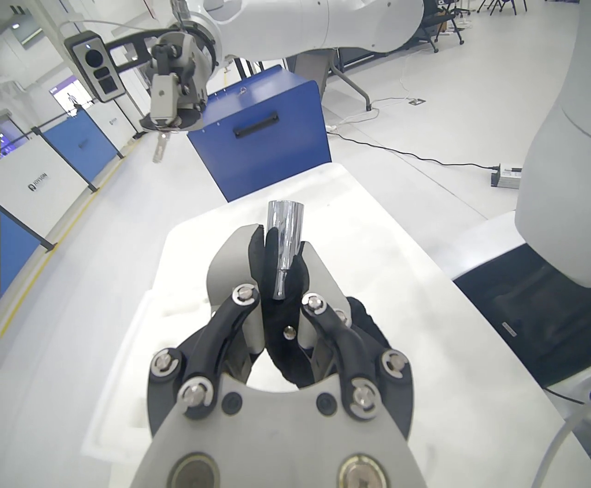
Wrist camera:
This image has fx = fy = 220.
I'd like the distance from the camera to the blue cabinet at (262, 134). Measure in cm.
67.4 centimetres

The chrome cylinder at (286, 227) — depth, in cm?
11.0 centimetres

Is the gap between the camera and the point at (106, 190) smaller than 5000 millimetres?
Yep

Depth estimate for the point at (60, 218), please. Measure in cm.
298.1 centimetres

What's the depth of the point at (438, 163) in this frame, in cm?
144.5 centimetres

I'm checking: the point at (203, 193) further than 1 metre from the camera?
Yep

